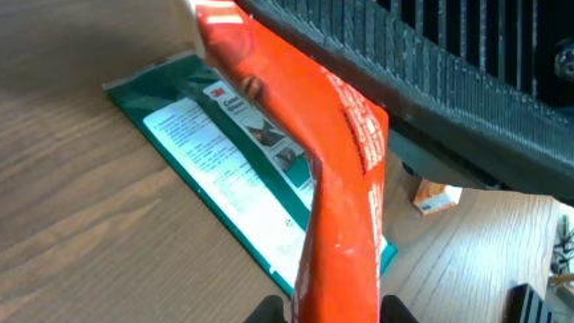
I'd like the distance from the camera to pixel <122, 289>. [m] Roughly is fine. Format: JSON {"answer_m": 0.32}
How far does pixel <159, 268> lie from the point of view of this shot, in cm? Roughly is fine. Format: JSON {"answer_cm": 34}
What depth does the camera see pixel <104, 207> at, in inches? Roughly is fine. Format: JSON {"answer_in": 14}
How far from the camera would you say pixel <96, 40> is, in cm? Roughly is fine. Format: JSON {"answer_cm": 41}
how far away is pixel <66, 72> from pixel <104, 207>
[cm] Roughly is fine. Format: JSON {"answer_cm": 12}
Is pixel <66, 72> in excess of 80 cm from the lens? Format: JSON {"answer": false}
